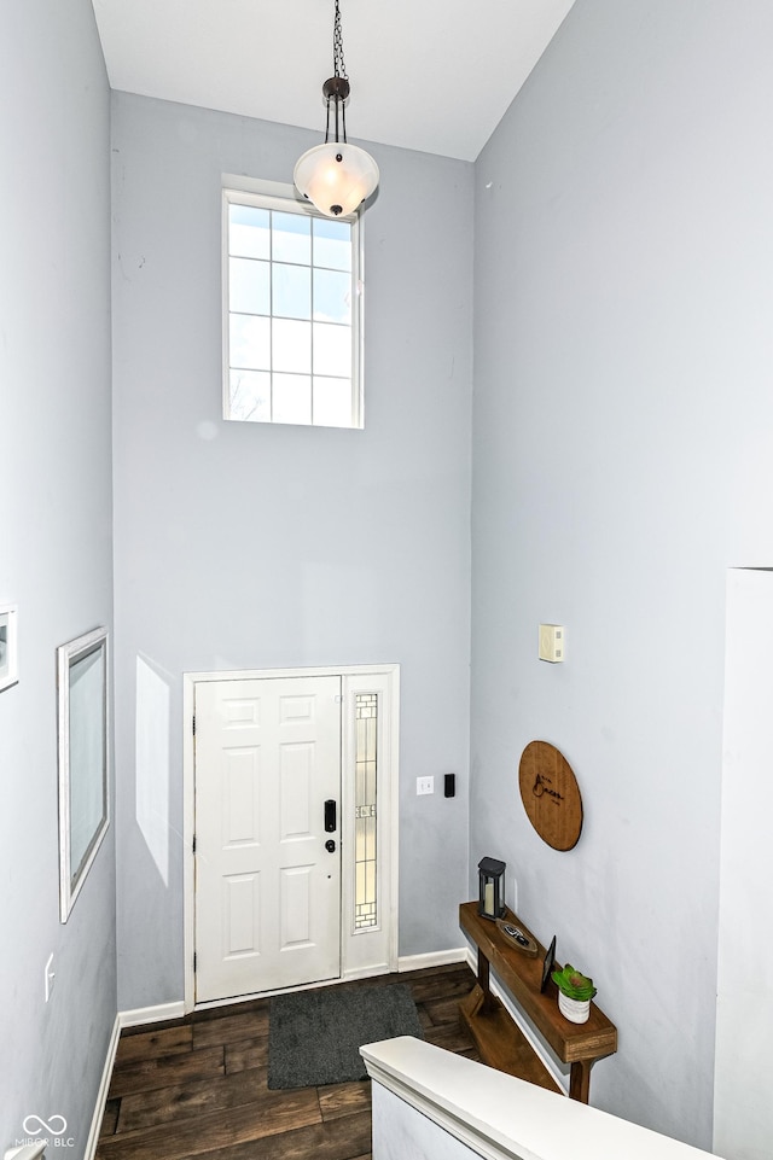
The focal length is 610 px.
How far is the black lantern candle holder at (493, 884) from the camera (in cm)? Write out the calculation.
Opposite edges: (492, 858), (490, 919)
True span ≈ 33.2 cm
Span in pixels = √((492 - 490)² + (919 - 858)²) = 61 px
Distance = focal length × true span / span in pixels = 610 × 33.2 / 61 = 332.0 cm
